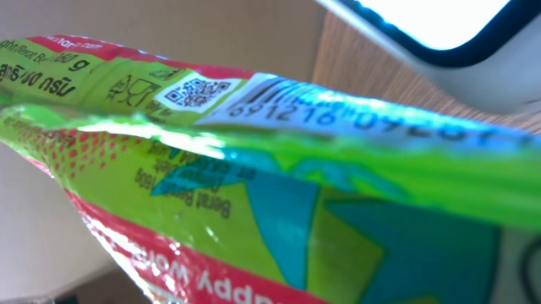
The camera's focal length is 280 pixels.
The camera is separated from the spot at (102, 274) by 0.772 meters.
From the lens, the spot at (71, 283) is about 0.707 meters away.
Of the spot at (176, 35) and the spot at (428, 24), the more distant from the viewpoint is the spot at (176, 35).
